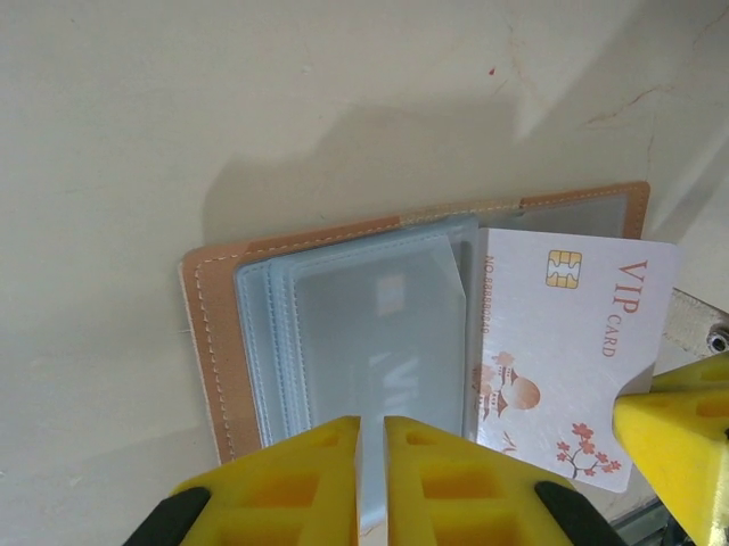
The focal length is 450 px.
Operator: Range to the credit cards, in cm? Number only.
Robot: 13.5
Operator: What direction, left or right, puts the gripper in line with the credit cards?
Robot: right
